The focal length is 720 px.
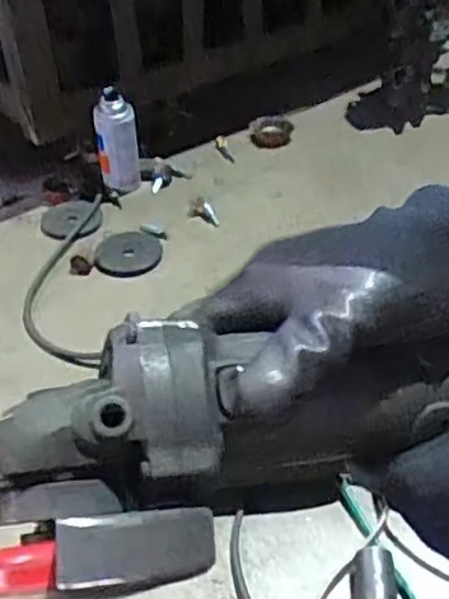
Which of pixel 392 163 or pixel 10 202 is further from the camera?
pixel 392 163

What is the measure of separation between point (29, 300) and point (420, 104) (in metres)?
0.792

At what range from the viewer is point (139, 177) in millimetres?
1146

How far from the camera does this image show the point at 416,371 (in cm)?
30.1

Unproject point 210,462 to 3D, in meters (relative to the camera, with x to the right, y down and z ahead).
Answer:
(-0.005, 0.059, 0.263)

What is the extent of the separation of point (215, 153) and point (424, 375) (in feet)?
3.186

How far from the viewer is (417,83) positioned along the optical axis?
1.280 meters

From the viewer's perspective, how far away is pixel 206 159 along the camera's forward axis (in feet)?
3.931

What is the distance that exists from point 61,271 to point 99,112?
259 millimetres

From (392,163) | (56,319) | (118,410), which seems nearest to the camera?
(118,410)

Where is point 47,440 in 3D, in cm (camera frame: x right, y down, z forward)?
(-6.2, 4.9, 25.5)

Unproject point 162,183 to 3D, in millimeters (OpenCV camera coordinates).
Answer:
(-98, -183, 1142)

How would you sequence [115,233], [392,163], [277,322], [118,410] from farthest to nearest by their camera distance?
[392,163] → [115,233] → [277,322] → [118,410]

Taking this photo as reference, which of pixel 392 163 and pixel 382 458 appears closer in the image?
pixel 382 458

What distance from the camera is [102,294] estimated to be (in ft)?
3.111

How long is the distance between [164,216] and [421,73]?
55.2cm

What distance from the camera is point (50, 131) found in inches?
45.58

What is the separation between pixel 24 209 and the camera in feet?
3.607

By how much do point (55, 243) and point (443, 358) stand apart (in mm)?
819

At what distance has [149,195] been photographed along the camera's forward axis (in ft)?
3.703

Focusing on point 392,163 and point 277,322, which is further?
point 392,163

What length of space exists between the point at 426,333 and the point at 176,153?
0.953 meters

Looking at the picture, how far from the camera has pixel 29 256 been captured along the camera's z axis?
1022mm
